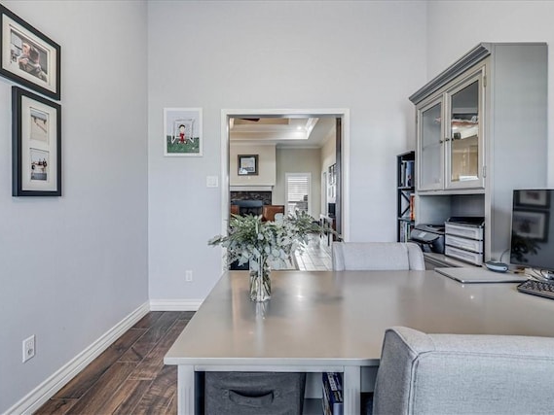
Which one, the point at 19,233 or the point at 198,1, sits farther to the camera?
the point at 198,1

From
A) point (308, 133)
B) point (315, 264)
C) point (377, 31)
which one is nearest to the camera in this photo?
point (377, 31)

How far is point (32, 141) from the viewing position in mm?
1753

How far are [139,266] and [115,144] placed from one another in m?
1.16

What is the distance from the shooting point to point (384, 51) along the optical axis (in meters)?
3.28

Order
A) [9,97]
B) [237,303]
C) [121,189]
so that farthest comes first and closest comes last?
[121,189] → [9,97] → [237,303]

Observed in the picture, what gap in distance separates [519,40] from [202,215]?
111 inches

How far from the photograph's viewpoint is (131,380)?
2.03 m

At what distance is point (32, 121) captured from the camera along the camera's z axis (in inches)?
69.0

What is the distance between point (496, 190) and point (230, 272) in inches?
59.0

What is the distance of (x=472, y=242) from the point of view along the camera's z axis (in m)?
2.00

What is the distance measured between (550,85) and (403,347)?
202 centimetres

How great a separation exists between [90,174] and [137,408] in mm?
1520

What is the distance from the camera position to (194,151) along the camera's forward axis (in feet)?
10.9

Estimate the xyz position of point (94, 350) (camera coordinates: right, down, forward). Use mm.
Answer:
(-1269, 997, 2316)

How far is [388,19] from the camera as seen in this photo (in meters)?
3.28

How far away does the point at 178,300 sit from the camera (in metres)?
3.34

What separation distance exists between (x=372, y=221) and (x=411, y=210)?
1.47ft

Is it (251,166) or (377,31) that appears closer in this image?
(377,31)

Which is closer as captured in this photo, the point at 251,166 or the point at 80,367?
the point at 80,367

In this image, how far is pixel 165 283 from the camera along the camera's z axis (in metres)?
3.35

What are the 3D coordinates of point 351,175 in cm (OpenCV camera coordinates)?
(75, -32, 332)

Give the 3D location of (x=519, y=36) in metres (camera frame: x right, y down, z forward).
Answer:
(1.49, -1.06, 2.05)
